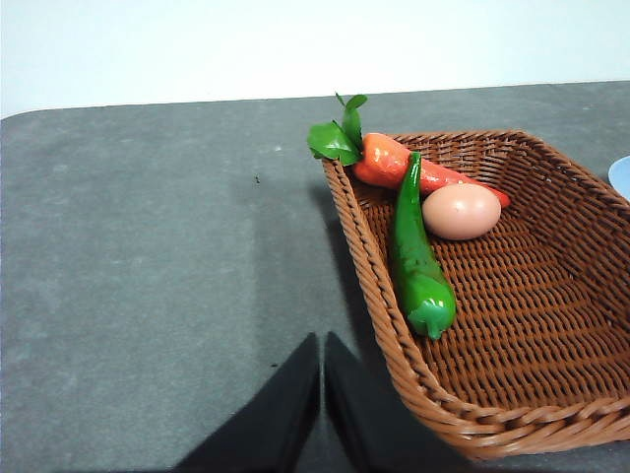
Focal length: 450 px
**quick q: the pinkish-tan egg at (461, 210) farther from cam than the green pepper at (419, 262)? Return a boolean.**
true

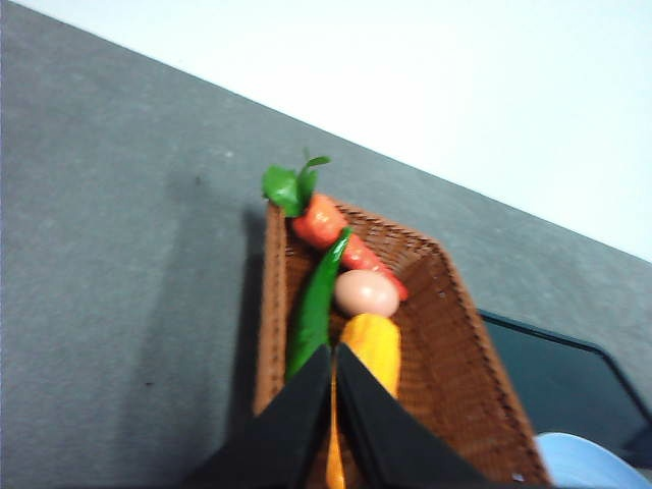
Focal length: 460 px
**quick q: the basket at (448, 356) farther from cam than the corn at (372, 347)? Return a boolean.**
true

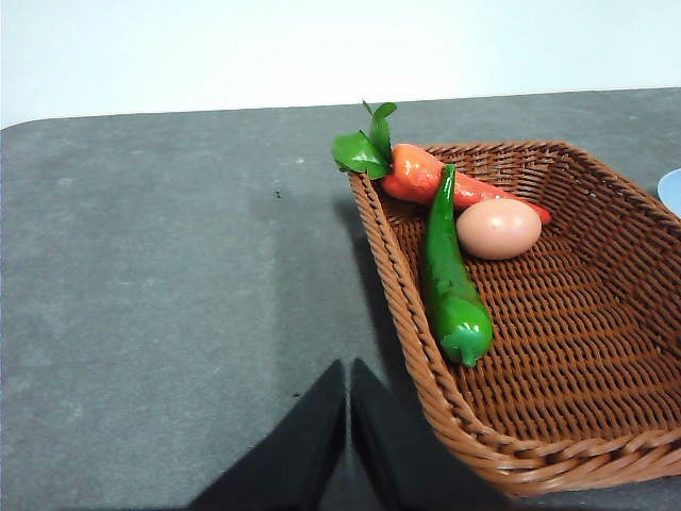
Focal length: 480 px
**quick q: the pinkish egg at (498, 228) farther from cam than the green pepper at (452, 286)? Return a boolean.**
true

